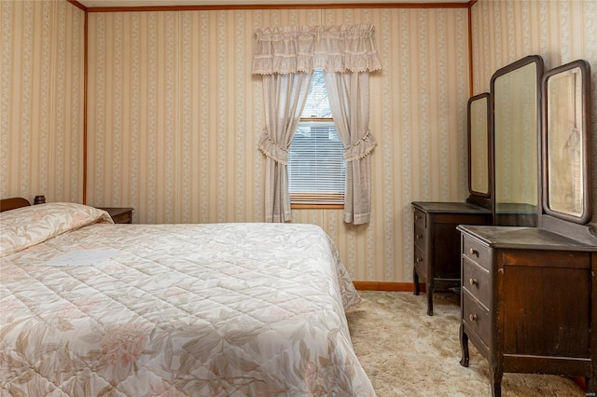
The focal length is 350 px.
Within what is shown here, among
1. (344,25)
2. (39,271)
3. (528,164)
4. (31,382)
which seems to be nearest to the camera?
(31,382)

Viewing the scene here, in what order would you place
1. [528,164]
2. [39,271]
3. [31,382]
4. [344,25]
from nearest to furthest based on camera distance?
[31,382] → [39,271] → [528,164] → [344,25]

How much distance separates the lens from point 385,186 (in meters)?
3.49

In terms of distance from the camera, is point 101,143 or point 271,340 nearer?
point 271,340

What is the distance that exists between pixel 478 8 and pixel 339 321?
3375mm

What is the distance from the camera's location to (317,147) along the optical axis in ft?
11.8

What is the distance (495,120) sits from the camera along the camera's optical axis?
273 cm

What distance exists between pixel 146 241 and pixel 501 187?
2575 millimetres

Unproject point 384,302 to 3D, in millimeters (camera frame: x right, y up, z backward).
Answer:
(784, -945, -3172)

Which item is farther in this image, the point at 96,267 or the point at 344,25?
the point at 344,25

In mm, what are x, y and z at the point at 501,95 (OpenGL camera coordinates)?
(1546, 785, -2658)

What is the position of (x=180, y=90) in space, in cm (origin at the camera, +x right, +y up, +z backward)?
(-120, 109, -354)

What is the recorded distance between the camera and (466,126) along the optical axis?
11.1ft

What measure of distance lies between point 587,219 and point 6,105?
153 inches

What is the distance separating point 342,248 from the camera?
356 centimetres

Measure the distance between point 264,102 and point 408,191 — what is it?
168cm

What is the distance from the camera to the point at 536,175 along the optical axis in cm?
223

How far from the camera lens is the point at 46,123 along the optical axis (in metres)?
3.08

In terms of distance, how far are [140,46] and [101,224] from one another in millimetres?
1913

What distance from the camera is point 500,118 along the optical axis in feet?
8.78

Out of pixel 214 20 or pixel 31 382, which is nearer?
pixel 31 382

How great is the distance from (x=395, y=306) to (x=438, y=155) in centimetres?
152

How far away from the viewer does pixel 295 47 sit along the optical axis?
342cm
